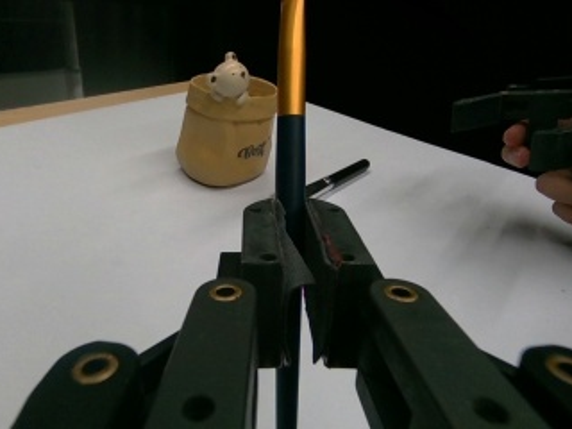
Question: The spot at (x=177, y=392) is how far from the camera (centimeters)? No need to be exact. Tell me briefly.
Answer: Approximately 5 cm.

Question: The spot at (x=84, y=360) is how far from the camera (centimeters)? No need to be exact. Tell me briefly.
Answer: Approximately 5 cm.

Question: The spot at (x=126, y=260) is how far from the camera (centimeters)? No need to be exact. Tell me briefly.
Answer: Approximately 23 cm.

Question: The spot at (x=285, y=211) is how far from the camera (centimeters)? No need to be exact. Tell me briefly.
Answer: Approximately 9 cm.

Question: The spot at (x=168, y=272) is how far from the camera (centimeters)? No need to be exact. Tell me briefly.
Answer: Approximately 23 cm.

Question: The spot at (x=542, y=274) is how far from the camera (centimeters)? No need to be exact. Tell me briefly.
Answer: Approximately 31 cm.

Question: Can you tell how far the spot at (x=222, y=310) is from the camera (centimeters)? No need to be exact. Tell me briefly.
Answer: Roughly 6 cm.

